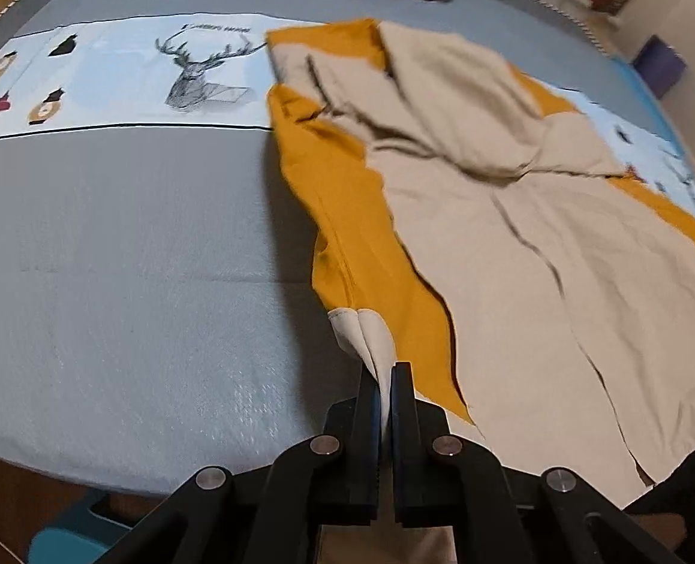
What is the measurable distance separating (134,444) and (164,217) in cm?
22.0

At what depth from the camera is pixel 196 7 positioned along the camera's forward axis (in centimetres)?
51.2

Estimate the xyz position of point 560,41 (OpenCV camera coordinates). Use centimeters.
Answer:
(67.1, -79.0, 86.6)

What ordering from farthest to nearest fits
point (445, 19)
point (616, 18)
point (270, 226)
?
point (616, 18)
point (445, 19)
point (270, 226)

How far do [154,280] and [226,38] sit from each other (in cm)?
42.6

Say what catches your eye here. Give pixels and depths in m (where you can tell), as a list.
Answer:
- beige-and-mustard garment (540,242)
- grey bed (120,260): 0.315 m
- printed blue strip (138,80): 0.413 m

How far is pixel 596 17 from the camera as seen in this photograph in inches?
40.27

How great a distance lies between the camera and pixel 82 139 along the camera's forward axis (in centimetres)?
35.6

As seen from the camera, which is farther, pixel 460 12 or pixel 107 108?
pixel 460 12

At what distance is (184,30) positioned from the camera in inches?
18.70

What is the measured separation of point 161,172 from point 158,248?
9.6 centimetres

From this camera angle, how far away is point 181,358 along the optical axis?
0.296 metres

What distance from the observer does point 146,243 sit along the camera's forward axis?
329 mm

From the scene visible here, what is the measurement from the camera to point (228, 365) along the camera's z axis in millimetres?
304

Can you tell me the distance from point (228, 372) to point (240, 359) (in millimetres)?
16

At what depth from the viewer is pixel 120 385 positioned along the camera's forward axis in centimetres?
27.3

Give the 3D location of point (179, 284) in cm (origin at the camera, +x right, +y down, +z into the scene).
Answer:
(-15.7, 0.3, 32.1)

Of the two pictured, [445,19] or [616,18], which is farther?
[616,18]
